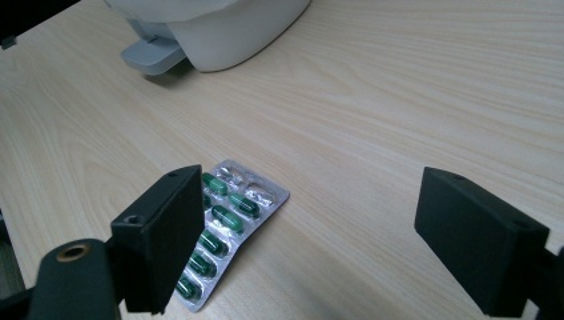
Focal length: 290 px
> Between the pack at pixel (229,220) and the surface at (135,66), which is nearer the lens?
the pack at pixel (229,220)
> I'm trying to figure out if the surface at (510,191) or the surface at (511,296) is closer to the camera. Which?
the surface at (511,296)
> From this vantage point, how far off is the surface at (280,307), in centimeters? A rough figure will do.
14 centimetres
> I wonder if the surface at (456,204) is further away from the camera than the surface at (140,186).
no
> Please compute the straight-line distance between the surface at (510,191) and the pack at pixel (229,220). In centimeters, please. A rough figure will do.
14 centimetres
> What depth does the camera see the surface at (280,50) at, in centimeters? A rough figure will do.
26 centimetres
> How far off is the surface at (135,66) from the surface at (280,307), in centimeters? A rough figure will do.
24 centimetres
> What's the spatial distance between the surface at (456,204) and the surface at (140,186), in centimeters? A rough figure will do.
20 centimetres
